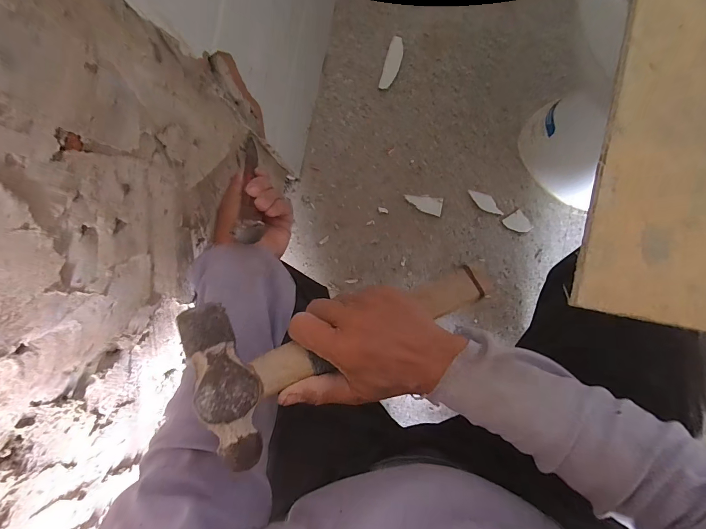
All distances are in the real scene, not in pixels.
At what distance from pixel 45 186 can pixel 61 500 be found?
23.9 centimetres

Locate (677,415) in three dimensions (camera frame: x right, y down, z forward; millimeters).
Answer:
(275, 128, 286)

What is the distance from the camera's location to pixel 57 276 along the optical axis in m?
0.221

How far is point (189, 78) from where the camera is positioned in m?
0.324

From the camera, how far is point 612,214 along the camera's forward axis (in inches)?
7.75

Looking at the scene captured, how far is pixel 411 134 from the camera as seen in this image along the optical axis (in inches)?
25.22

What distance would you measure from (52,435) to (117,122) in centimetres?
23.3

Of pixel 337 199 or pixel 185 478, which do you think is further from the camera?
pixel 337 199

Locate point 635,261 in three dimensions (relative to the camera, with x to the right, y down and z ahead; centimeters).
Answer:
(16.2, -0.2, 19.3)

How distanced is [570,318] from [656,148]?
8.08 inches

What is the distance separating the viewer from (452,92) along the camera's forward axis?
2.090ft

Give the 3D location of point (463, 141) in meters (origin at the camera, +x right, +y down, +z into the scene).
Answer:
(0.206, -0.231, 0.629)

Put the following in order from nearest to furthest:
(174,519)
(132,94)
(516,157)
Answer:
(174,519), (132,94), (516,157)

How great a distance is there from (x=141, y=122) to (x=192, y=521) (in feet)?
0.952

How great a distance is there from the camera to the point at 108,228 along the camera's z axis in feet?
0.836

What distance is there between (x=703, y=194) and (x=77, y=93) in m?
0.381

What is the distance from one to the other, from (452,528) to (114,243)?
0.324 meters

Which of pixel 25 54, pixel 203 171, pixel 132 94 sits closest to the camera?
pixel 25 54

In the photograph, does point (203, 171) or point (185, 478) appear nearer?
point (185, 478)

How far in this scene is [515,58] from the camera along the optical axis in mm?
622

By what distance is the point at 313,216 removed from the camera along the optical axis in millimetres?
657

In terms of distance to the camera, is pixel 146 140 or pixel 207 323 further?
pixel 146 140

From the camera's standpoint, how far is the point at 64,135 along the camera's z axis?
21.6cm
